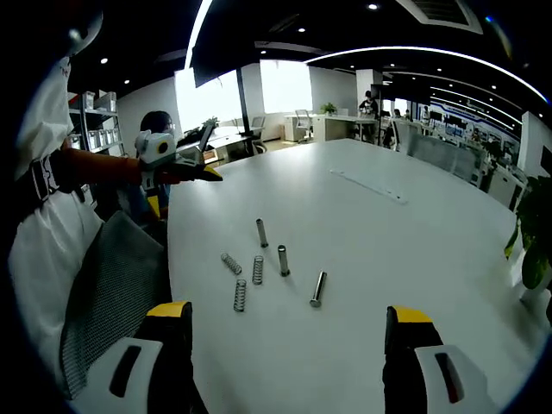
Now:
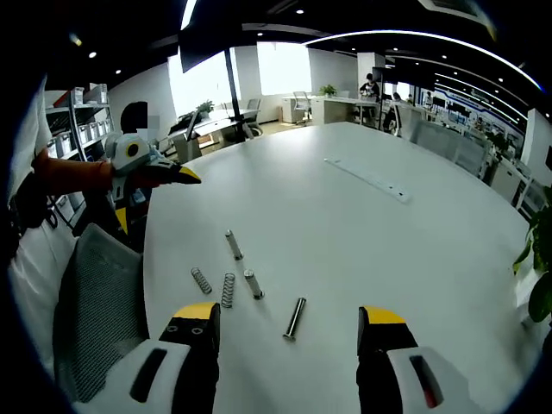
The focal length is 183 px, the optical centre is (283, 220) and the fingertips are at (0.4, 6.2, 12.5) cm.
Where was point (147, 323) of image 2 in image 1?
[172, 296]
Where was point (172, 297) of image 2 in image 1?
[200, 279]
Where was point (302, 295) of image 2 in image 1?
[323, 270]
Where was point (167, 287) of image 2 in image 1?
[196, 270]
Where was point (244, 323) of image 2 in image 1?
[274, 295]
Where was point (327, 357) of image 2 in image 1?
[349, 319]
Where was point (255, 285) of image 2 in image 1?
[285, 261]
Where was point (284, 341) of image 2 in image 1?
[310, 307]
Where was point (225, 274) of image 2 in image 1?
[255, 257]
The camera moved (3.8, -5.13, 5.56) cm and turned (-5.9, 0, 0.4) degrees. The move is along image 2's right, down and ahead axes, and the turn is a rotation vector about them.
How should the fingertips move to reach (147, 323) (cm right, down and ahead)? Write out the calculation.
Match in image 1: (172, 296)
Lens distortion: too large to triangulate
Depth ≈ 19.9 cm
Right of the camera ≈ -21.9 cm
Down from the camera ≈ 16.5 cm
Offset = (right, down, depth) − fingertips = (-21.9, 16.5, 19.9) − (0.4, 6.2, 12.5) = (-22.3, 10.3, 7.4) cm
Between the fingers? no
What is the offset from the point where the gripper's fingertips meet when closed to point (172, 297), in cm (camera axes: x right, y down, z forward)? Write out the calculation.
Match in image 1: (200, 279)
Lens distortion: too large to triangulate
Depth ≈ 23.8 cm
Right of the camera ≈ -18.2 cm
Down from the camera ≈ 12.6 cm
Offset = (right, down, depth) − fingertips = (-18.2, 12.6, 23.8) − (0.4, 6.2, 12.5) = (-18.6, 6.4, 11.3) cm
Between the fingers? no
